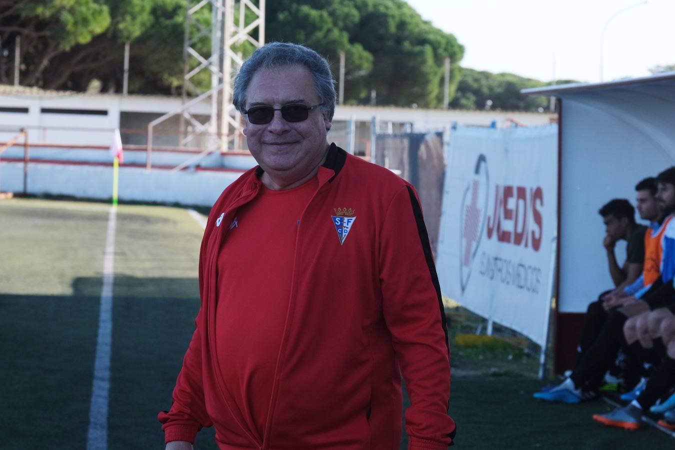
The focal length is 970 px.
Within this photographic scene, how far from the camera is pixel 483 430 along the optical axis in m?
6.27

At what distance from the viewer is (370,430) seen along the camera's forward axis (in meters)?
2.55

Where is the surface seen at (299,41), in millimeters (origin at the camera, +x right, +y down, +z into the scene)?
(-2672, -13008, 68375)

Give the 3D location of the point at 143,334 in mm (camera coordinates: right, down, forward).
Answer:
(-1830, 1034, 9102)

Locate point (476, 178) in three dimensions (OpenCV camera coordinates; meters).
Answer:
(1.44, -0.48, 9.99)

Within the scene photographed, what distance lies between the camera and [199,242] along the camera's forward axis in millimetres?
17688

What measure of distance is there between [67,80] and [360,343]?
2474 inches

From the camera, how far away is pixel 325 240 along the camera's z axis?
8.24 ft

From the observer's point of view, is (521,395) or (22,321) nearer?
(521,395)

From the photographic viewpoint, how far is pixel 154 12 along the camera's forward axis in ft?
201

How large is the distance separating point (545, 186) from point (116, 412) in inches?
157

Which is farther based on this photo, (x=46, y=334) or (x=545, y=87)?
(x=46, y=334)

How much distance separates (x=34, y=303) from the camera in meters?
10.5

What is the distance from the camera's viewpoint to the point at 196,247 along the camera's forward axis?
16703 millimetres

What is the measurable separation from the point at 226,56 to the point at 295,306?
3040 centimetres

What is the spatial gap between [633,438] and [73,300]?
6.73m

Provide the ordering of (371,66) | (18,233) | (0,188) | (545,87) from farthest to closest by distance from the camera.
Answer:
(371,66)
(0,188)
(18,233)
(545,87)

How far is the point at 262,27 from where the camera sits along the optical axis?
3309cm

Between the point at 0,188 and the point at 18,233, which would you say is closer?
the point at 18,233

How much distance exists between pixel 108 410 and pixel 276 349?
13.7 ft

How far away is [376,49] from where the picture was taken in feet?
260

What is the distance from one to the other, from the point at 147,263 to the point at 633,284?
8.74 metres

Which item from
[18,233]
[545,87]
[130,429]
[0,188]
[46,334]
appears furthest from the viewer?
[0,188]
